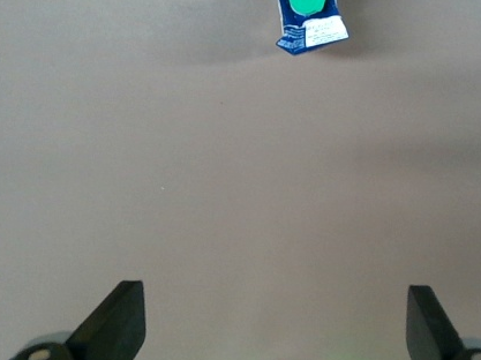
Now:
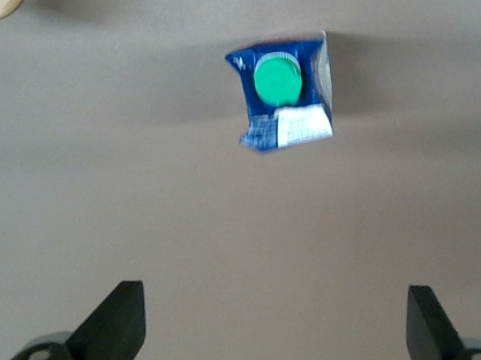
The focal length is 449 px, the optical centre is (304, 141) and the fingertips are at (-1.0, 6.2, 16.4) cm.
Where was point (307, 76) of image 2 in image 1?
out of view
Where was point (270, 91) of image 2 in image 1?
[301, 4]
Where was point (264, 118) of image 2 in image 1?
[295, 27]
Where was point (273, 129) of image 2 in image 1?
[302, 35]
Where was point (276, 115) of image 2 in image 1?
[304, 25]
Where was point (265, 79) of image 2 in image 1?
out of view
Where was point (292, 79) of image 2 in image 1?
out of view
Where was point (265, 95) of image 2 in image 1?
[297, 7]
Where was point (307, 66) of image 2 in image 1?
out of view
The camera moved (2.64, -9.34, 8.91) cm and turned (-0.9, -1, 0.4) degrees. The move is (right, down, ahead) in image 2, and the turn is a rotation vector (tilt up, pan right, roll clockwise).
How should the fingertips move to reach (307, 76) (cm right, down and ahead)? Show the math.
In image 1: out of view, so can't triangulate
Estimated depth: about 30.7 cm
Right of the camera = (x - centre x) * depth / focal length = (307 - 304) * 30.7 / 449 = 0.2 cm
Down from the camera = (y - centre y) * depth / focal length = (76 - 141) * 30.7 / 449 = -4.4 cm
Offset = (right, down, depth) - fingertips = (0.2, -4.4, 30.7) - (-1.0, 6.2, 16.4) = (1.2, -10.6, 14.3) cm
Between the fingers? no
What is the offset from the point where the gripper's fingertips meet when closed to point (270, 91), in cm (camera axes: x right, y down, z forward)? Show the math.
In image 1: (301, 4)
Lens distortion: small
Corrected for the turn = (301, 4) rotated by (0.9, 1, -0.4) degrees = (308, -4)
Parallax in y = -4 - 91 = -95 px
Pixels from centre = -4 - 141 = -145 px
Depth = (focal length * move down - pixels from centre * move ahead) / parallax = (449 * (-9.34) - (-145) * 8.91) / (-95) = (-4193.66 - (-1291.95)) / (-95) = -2901.71 / (-95) = 30.5 cm
Right of the camera = (x - centre x) * depth / focal length = (270 - 304) * 30.5 / 449 = -2.3 cm
Down from the camera = (y - centre y) * depth / focal length = (91 - 141) * 30.5 / 449 = -3.4 cm
Offset = (right, down, depth) - fingertips = (-2.3, -3.4, 30.5) - (-1.0, 6.2, 16.4) = (-1.3, -9.6, 14.1) cm
Between the fingers? no
